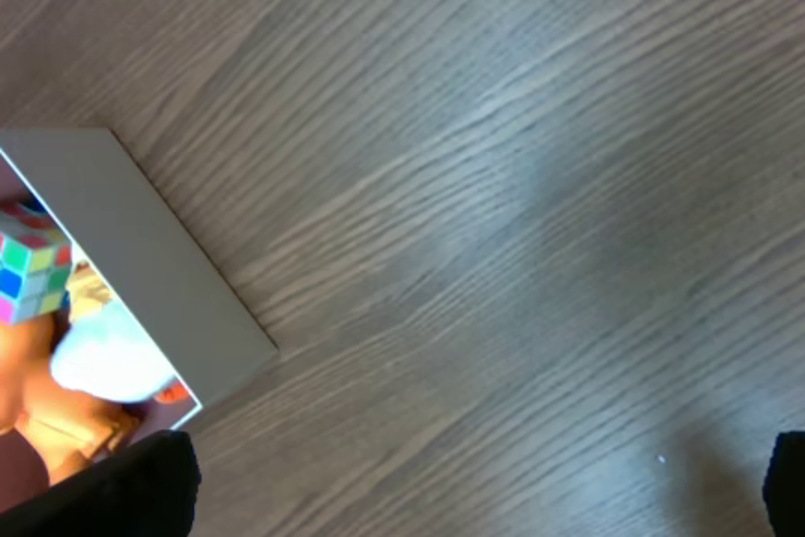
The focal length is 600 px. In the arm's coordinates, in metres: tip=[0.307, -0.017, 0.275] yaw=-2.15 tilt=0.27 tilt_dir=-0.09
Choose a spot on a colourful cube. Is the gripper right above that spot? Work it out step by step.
Colourful cube: at (6, 265)
Where the gripper would land: (533, 214)
Offset right in the image ≈ -0.325 m
Offset up in the image ≈ -0.033 m
Image right, in the arm's axes = (cos(yaw), sin(yaw)) = (cos(-2.15), sin(-2.15)) = (-0.547, -0.837)
Image up, in the arm's axes = (-sin(yaw), cos(yaw)) = (0.837, -0.547)
Move = offset right × image right + offset up × image up = -0.325 × (-0.547, -0.837) + (-0.033) × (0.837, -0.547) = (0.150, 0.290) m
Target = tip + move = (0.307, -0.017) + (0.150, 0.290) = (0.457, 0.273) m
Length of the move = √(0.150² + 0.290²) = 0.326 m
Lined up (within 0.02 m)? 0.326 ≥ 0.02, so no
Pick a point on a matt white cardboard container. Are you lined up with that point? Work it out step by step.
Matt white cardboard container: at (63, 165)
Where the gripper would land: (533, 214)
Offset right in the image ≈ -0.273 m
Offset up in the image ≈ 0.030 m
Image right, in the arm's axes = (cos(yaw), sin(yaw)) = (cos(-2.15), sin(-2.15)) = (-0.547, -0.837)
Image up, in the arm's axes = (-sin(yaw), cos(yaw)) = (0.837, -0.547)
Move = offset right × image right + offset up × image up = -0.273 × (-0.547, -0.837) + 0.030 × (0.837, -0.547) = (0.174, 0.212) m
Target = tip + move = (0.307, -0.017) + (0.174, 0.212) = (0.481, 0.195) m
Length of the move = √(0.174² + 0.212²) = 0.274 m
Lined up (within 0.02 m)? 0.274 ≥ 0.02, so no
